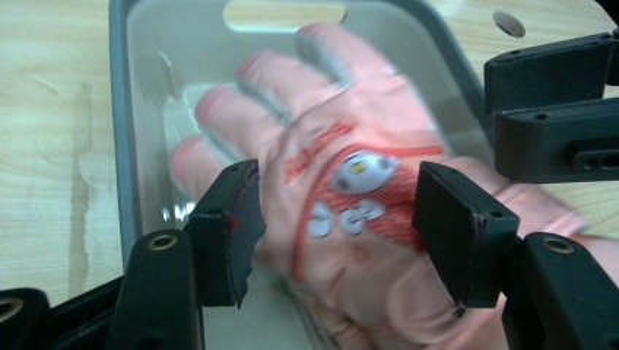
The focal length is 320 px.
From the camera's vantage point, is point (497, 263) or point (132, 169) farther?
point (132, 169)

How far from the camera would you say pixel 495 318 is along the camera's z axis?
0.294ft

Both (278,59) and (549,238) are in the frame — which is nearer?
(549,238)

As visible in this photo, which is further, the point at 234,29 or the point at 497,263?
the point at 234,29

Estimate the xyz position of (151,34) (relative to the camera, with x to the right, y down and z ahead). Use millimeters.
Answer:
(-89, -79, 176)

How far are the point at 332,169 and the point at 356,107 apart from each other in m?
0.027

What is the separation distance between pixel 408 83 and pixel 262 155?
0.065 meters

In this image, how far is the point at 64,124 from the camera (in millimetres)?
204

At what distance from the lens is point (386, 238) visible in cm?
10.5

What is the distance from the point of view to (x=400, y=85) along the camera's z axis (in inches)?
5.05

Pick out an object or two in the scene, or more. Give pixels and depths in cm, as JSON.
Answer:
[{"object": "grey bin", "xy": [120, 124], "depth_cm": 12.2}, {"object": "pink glove", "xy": [343, 190], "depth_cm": 11.9}]

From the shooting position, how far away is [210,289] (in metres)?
0.075

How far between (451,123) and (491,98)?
76 millimetres

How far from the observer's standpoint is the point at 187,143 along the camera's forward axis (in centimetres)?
14.2

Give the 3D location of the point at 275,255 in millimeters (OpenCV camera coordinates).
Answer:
(-13, 30, 119)

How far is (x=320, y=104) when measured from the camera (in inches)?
5.10

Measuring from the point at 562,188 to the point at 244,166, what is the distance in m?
0.330

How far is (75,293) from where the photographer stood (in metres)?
0.165
